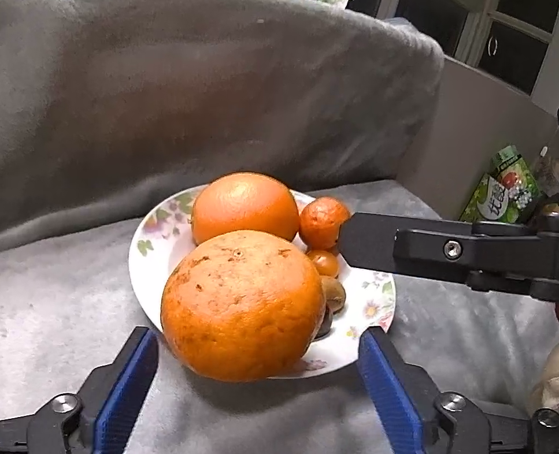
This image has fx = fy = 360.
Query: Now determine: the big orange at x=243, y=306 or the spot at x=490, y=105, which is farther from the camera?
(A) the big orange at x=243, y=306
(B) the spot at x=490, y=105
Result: (B)
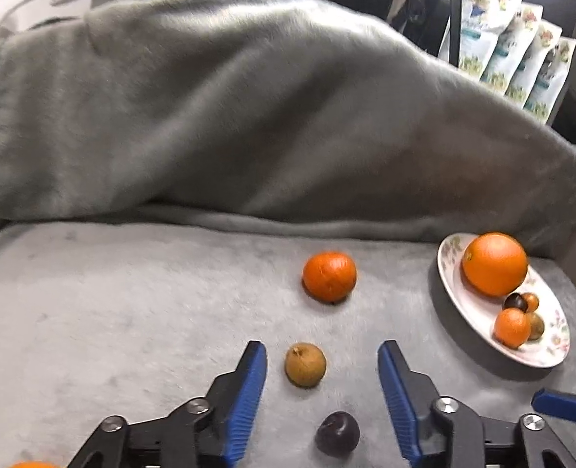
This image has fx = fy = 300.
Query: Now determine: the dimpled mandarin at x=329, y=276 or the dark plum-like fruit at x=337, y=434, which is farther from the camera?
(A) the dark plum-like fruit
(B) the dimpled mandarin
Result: (B)
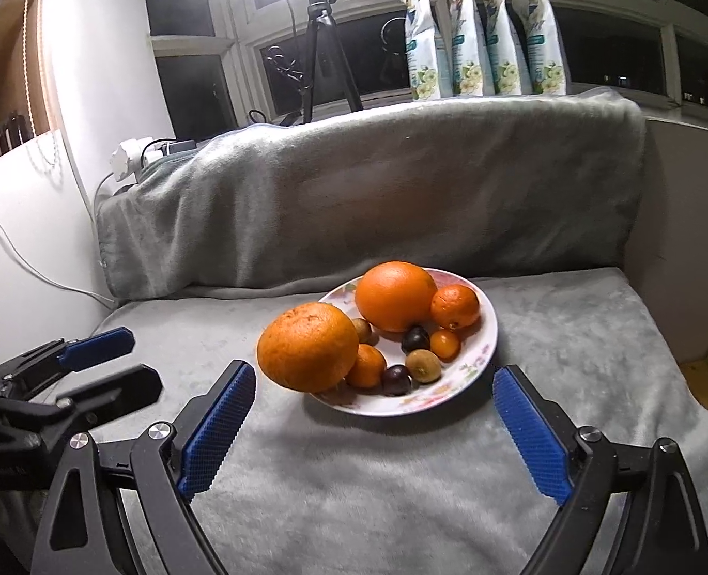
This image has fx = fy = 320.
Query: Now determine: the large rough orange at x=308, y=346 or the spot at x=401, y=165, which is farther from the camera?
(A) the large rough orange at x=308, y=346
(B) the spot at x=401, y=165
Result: (B)
